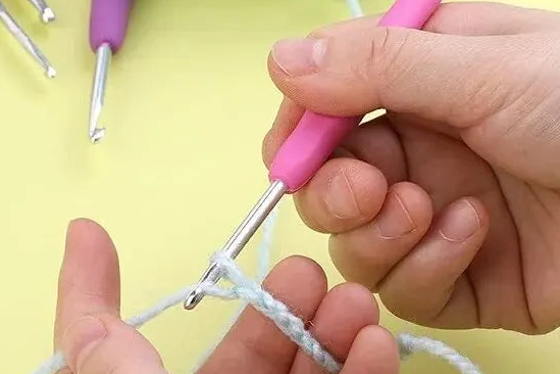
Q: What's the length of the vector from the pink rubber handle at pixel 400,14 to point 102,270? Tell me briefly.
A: I get 10.7 centimetres.
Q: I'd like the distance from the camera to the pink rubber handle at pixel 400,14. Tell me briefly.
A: Somewhere near 40.4 centimetres.
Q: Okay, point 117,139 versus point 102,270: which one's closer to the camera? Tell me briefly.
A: I'd say point 102,270.
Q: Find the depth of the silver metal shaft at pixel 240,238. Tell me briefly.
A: I'd say 38.3 centimetres.
